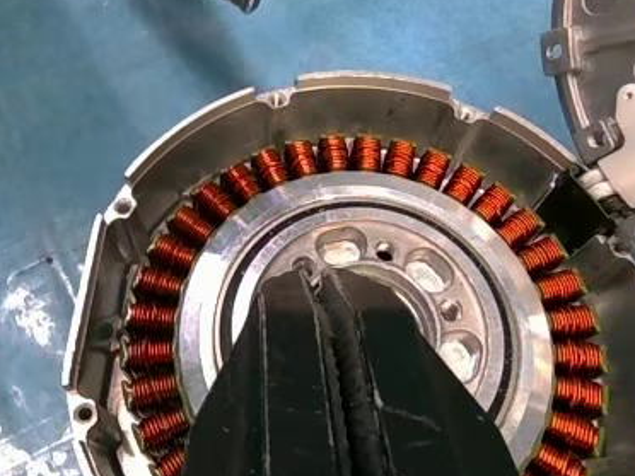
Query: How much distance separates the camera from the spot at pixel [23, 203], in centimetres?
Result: 14.5 centimetres.
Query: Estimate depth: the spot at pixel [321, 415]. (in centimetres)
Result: 6.6 centimetres.
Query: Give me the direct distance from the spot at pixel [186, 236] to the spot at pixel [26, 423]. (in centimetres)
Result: 5.3 centimetres.
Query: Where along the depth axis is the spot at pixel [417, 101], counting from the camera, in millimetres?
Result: 118 millimetres.
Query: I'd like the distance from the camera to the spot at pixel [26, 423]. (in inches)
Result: 5.0 inches.
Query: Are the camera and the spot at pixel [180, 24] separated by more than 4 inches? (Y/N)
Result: Y.
